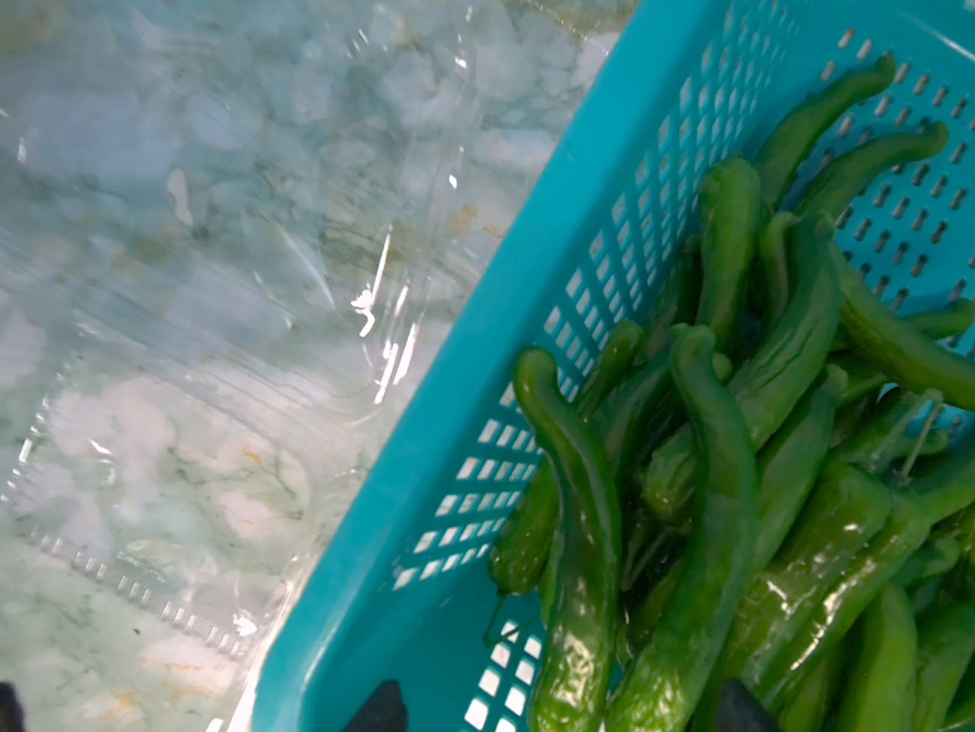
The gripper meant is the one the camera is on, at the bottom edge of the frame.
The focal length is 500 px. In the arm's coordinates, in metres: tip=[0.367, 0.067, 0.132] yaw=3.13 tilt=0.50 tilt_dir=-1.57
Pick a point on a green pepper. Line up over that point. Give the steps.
Green pepper: pixel (520, 549)
Where the gripper would land: (544, 638)
Offset right in the picture ≈ -0.009 m
Offset up in the picture ≈ 0.012 m
Picture right, in the arm's axes = (cos(yaw), sin(yaw)) = (cos(3.13), sin(3.13)) = (-1.000, 0.012)
Picture up, in the arm's axes = (-sin(yaw), cos(yaw)) = (-0.012, -1.000)
Move = offset right × picture right + offset up × picture up = -0.009 × (-1.000, 0.012) + 0.012 × (-0.012, -1.000) = (0.009, -0.012) m
Target = tip + move = (0.367, 0.067) + (0.009, -0.012) = (0.376, 0.055) m
Distance to move = √(0.009² + (-0.012)²) = 0.015 m
Lined up before the move (within 0.02 m)? 0.015 < 0.02, so yes
